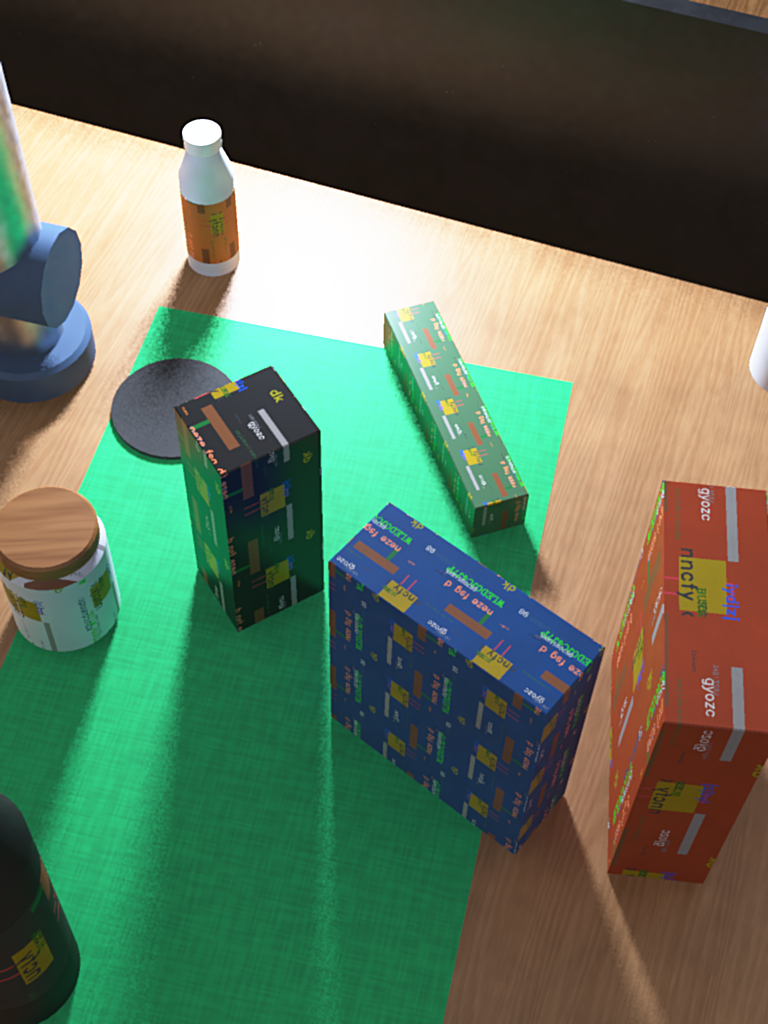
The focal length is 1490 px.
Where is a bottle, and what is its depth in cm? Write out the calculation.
Location: (208, 201)
Opposite edges: (181, 201), (235, 195)
Apparent size = √((235 − 181)² + (201 − 195)²) = 54 px
Actual size ≈ 4.5 cm
Depth = focal length × actual size ÷ apparent size = 1490 × 4.5 ÷ 54 = 124.2 cm
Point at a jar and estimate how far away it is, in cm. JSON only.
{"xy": [57, 569], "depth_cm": 98.6}
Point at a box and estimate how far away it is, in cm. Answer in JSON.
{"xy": [689, 683], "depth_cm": 82.1}
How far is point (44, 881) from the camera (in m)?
0.82
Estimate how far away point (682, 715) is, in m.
0.81
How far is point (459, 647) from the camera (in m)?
0.85
